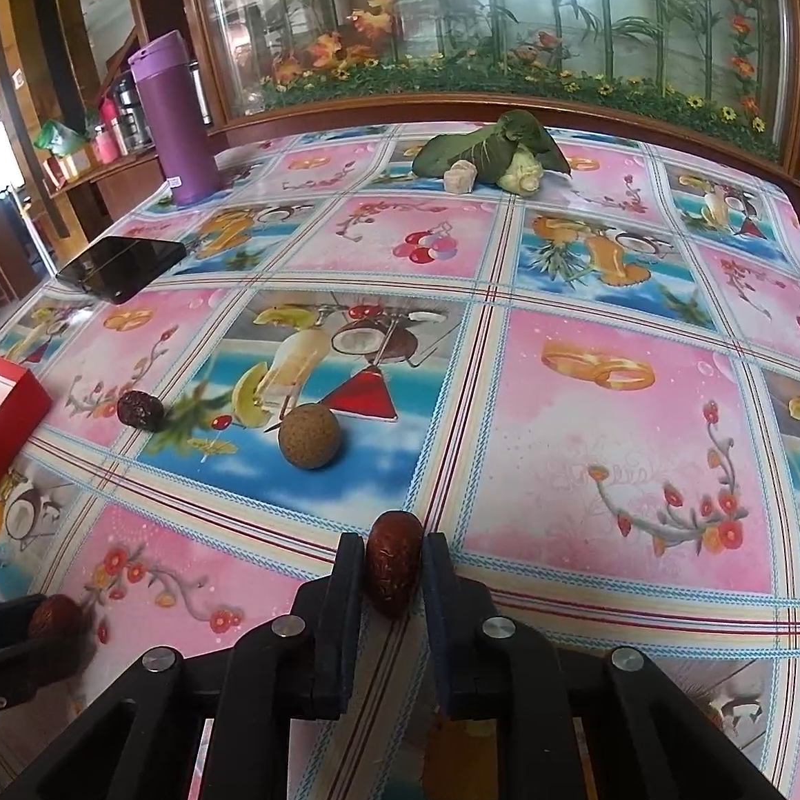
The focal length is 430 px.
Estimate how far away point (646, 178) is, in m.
0.296
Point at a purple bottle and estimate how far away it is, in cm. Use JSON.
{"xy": [167, 107], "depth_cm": 30.7}
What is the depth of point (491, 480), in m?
0.142
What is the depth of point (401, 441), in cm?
15.7
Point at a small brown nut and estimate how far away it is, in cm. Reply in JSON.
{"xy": [392, 556], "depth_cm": 11.4}
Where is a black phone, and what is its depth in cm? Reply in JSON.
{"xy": [113, 270], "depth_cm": 28.5}
